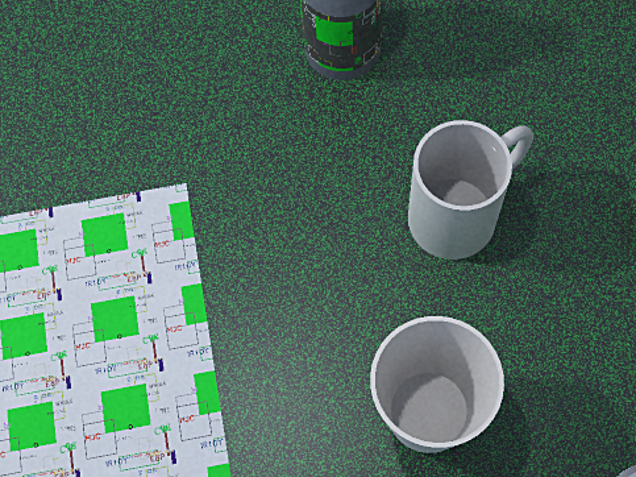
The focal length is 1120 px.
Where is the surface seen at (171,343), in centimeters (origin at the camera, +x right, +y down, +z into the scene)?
(-10.9, 7.8, 84.2)

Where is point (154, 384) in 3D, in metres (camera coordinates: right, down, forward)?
(-0.120, 0.107, 0.832)

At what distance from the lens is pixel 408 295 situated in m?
0.849

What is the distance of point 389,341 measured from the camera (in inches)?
29.04

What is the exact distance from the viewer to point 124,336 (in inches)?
33.29

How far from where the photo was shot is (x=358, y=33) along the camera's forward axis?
33.50 inches

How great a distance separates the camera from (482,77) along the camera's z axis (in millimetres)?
911

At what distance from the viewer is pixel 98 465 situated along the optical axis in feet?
2.666

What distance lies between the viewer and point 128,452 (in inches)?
32.09

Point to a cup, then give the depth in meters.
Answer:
(436, 382), 0.821 meters

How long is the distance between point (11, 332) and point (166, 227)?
14.0 centimetres

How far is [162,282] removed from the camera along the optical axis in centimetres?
85.9
